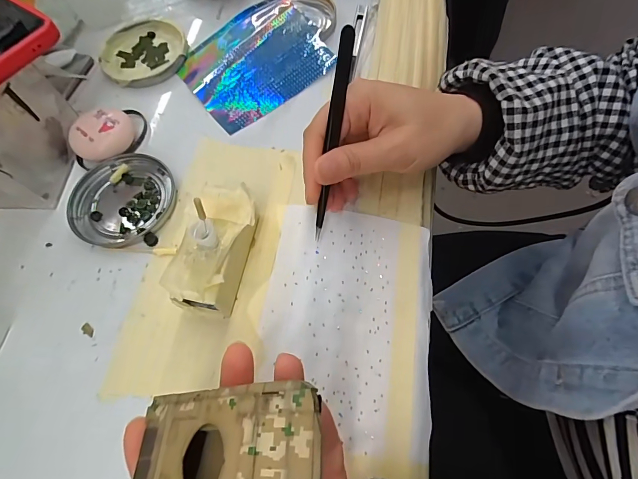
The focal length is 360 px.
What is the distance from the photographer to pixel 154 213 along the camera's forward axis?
0.938ft

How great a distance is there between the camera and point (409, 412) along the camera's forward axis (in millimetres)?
214

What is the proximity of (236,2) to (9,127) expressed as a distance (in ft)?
0.817

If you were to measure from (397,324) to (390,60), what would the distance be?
0.767 feet

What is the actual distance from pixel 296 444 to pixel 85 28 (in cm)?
45.5

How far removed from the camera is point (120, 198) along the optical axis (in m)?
0.297

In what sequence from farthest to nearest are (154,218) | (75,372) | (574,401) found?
(154,218)
(75,372)
(574,401)

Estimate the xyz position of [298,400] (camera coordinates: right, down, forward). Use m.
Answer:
(-0.007, 0.055, 0.125)

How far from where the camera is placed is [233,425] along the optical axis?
0.444 feet

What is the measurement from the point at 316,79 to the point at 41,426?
32.4cm

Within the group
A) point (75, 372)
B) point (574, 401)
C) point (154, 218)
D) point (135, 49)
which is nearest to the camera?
point (574, 401)

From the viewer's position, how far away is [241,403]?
137 millimetres

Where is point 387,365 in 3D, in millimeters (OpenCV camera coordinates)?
(43, 78, 226)

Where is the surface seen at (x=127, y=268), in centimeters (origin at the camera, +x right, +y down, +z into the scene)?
(-13.8, 2.1, 27.1)

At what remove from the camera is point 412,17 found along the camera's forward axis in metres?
0.338

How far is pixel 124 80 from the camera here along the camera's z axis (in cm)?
34.2

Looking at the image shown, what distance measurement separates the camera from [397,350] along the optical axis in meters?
0.229

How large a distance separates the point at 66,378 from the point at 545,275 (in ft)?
1.348

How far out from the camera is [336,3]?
369 mm

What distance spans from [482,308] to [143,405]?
0.336m

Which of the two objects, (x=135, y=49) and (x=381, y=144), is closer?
(x=381, y=144)

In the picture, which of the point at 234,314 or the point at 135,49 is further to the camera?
the point at 135,49

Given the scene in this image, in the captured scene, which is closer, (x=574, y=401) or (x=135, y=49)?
(x=574, y=401)
